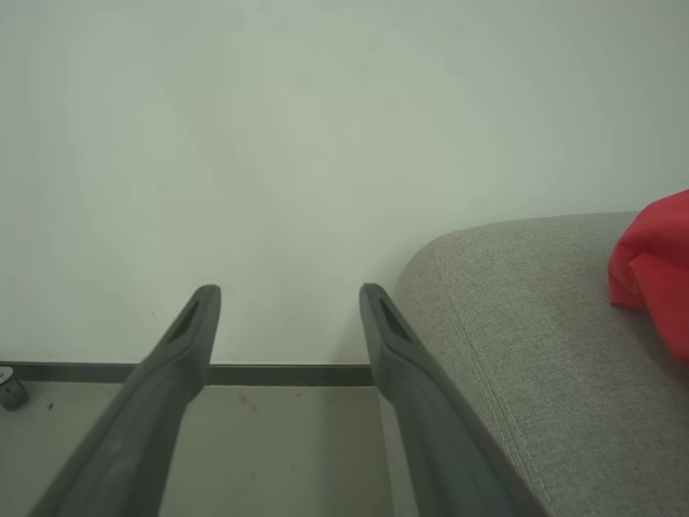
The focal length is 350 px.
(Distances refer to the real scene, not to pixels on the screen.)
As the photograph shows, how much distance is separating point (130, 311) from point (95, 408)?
21.1 centimetres

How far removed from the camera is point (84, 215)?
0.452m

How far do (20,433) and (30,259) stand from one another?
318 mm

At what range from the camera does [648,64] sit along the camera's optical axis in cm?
36.3

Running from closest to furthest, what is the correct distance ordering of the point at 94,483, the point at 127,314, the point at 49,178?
the point at 94,483
the point at 49,178
the point at 127,314

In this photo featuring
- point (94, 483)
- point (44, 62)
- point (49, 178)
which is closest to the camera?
point (94, 483)

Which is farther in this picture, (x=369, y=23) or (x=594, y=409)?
(x=369, y=23)

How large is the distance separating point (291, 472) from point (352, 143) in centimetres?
44.7

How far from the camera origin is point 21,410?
562mm

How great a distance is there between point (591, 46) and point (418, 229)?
23.3 centimetres

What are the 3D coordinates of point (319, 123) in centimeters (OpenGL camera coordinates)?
(-2.8, 14.7, -39.5)

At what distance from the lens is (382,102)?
1.261ft

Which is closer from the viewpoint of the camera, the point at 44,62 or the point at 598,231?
the point at 598,231

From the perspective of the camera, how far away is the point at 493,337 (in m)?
0.241

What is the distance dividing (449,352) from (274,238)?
0.939 feet

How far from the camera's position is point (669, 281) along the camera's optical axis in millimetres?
183

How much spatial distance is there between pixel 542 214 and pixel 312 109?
291 mm

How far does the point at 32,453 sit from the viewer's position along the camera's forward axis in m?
0.491

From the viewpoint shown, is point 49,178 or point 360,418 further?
point 360,418

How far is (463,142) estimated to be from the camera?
0.403 metres

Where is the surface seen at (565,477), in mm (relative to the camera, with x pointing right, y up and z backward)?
(99, -99, -159)

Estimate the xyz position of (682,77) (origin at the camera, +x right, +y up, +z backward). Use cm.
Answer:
(32.3, 17.3, -36.7)

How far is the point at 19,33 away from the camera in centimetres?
34.7
